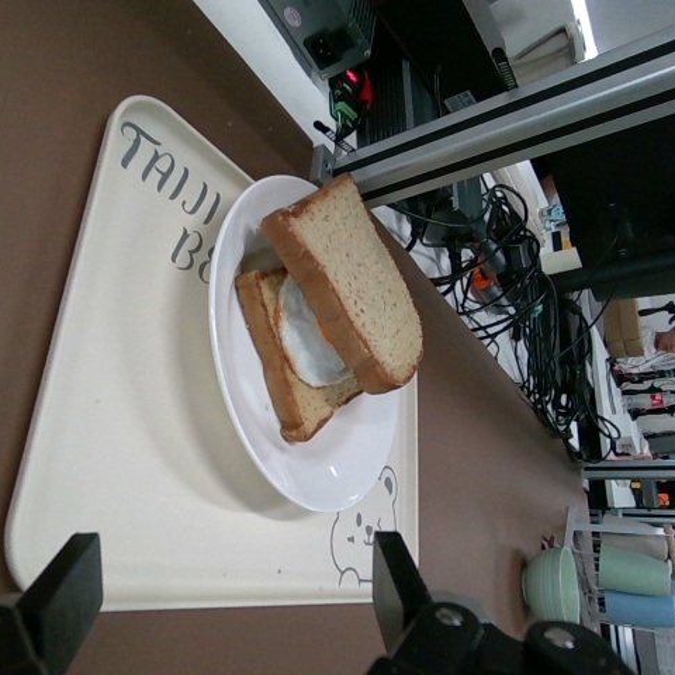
Operator: Does the plate seen at (328,471) lie closer than 40 cm to the tips of the claw? True or false?
Robot: True.
Operator: Tell me how the hand must move, in its own frame, to be at the egg slice. Use cm. Number only. Count left and down and forward as positive.
Robot: (-3.9, -3.2, +20.3)
